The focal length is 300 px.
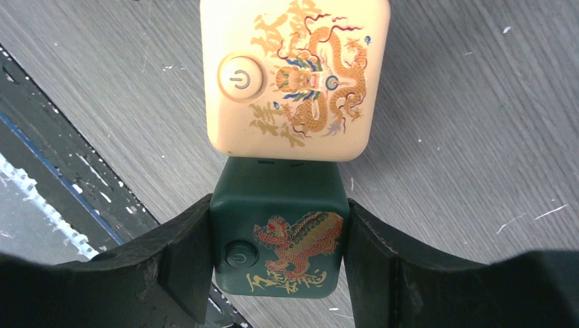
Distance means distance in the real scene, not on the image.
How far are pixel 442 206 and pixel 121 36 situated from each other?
24.5cm

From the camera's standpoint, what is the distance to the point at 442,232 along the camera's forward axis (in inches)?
7.71

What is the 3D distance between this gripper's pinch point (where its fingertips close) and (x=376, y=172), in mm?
77

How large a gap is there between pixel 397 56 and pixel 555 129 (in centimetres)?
9.0

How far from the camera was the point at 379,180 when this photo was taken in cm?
19.3

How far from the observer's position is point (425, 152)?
0.582 feet

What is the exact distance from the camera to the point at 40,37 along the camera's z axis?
8.83 inches

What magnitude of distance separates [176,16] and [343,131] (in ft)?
0.493

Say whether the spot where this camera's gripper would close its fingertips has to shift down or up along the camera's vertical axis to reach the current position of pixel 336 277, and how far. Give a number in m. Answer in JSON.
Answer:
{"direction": "down", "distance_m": 0.029}

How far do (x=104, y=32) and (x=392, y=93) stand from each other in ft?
0.659

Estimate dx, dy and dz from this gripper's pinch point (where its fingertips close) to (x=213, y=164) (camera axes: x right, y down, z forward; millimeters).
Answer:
(-53, -21, 78)

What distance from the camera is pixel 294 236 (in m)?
0.118

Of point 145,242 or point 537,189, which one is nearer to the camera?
point 145,242

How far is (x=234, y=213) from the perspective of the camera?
0.375ft

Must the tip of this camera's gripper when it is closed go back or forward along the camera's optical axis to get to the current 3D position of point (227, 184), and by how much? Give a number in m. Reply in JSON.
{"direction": "back", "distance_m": 0.031}

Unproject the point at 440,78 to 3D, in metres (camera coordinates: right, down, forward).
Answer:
(0.083, -0.048, 0.159)

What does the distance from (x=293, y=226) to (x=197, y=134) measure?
0.439 feet

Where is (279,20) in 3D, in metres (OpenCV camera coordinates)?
(-0.002, -0.043, 0.087)

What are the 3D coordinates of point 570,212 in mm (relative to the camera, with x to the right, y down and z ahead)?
(163, 26, 168)

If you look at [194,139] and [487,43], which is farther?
[194,139]

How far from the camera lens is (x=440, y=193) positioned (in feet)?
0.609

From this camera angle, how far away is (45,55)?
0.755 ft

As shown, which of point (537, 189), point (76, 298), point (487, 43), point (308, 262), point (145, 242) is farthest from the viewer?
point (537, 189)

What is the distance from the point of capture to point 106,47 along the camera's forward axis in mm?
211

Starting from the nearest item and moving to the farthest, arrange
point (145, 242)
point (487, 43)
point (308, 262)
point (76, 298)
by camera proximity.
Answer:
point (76, 298) < point (145, 242) < point (308, 262) < point (487, 43)

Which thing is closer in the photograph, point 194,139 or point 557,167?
point 557,167

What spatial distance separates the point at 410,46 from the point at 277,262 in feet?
0.425
